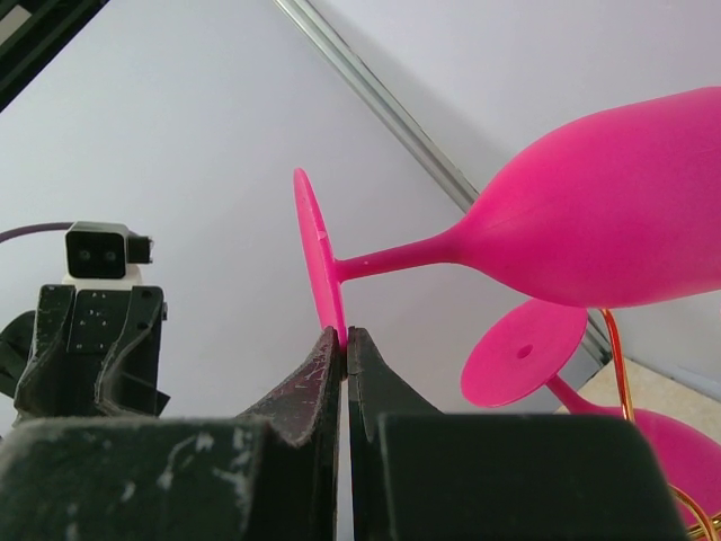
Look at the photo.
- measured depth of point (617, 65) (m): 0.284
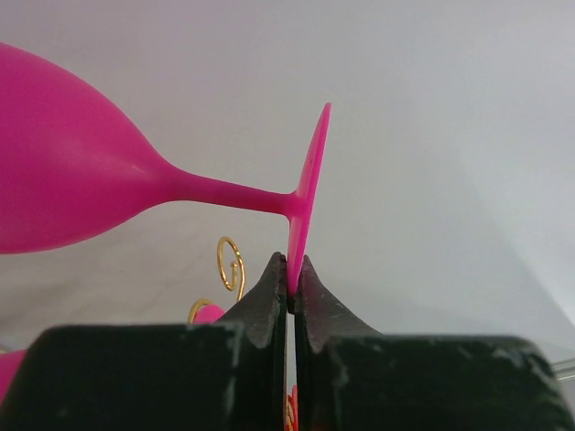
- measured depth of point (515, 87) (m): 0.301
